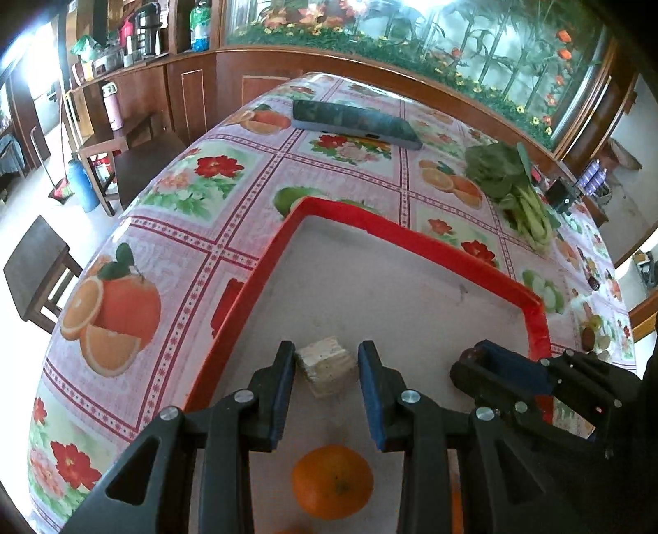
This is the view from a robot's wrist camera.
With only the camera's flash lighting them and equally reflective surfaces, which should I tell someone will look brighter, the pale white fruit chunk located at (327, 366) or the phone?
the pale white fruit chunk
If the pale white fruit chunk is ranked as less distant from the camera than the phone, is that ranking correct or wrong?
correct
